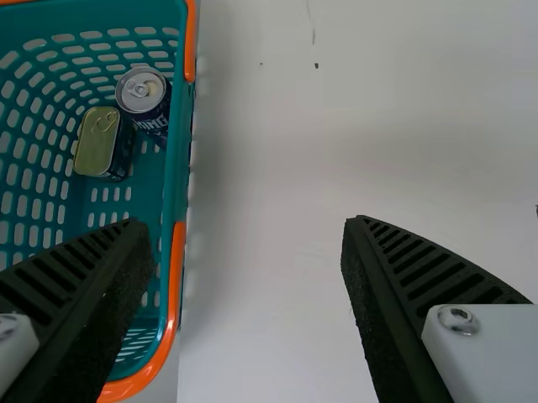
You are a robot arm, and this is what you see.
The flat tin — how long is it? Round it.
=> Approximately 4 in.
Hey, which is nearer the camera, the basket or the flat tin?
=> The basket.
